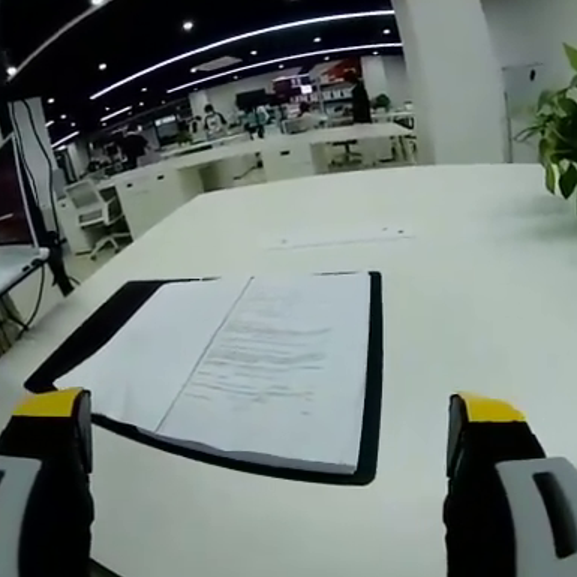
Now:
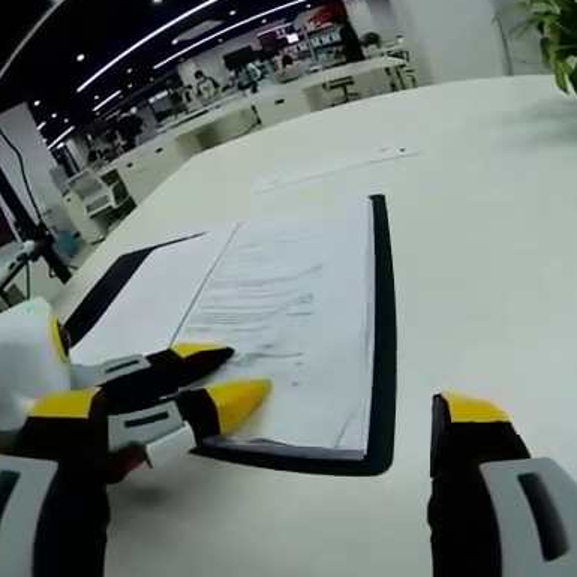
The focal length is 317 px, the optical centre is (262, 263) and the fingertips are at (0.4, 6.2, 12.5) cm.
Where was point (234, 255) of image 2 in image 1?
[248, 305]
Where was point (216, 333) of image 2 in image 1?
[233, 367]
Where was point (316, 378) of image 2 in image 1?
[322, 413]
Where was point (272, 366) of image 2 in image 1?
[284, 402]
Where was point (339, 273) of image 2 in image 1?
[343, 337]
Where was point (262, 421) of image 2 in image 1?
[273, 441]
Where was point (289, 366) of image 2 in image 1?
[300, 401]
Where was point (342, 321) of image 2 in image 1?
[343, 376]
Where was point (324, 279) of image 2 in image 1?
[330, 340]
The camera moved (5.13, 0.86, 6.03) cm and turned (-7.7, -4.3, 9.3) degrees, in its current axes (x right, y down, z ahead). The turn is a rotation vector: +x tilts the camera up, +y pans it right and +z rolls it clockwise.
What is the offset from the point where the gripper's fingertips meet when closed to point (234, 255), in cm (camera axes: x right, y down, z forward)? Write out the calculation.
Match in image 1: (248, 305)
Lens distortion: small
With the camera's turn undone = (248, 305) rotated by (7.7, 4.3, -9.3) degrees = (275, 262)
Parallax in x = 275 - 234 = 41 px
Pixels from centre = 275 - 262 = 13 px
Depth = (focal length * move right - pixels from centre * move ahead) / parallax = (317 * 5.13 - 13 * 6.03) / 41 = (1626.21 - 78.39) / 41 = 1547.82 / 41 = 37.8 cm
Right of the camera = (x - centre x) * depth / focal length = (234 - 262) * 37.8 / 317 = -3.3 cm
Down from the camera = (y - centre y) * depth / focal length = (255 - 263) * 37.8 / 317 = -1.0 cm
Offset = (right, down, depth) - fingertips = (-3.3, -1.0, 37.8) - (0.4, 6.2, 12.5) = (-3.7, -7.2, 25.3) cm
Would the fingertips close on that exact spot? no
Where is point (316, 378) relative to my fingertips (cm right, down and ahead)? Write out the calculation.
Match in image 1: (322, 413)
Lens distortion: too large to triangulate
Estimated depth ≈ 19.6 cm
Right of the camera ≈ 3.6 cm
Down from the camera ≈ 7.6 cm
Offset = (right, down, depth) - fingertips = (3.6, 7.6, 19.6) - (0.4, 6.2, 12.5) = (3.2, 1.4, 7.1) cm
Would the fingertips close on that exact spot? no
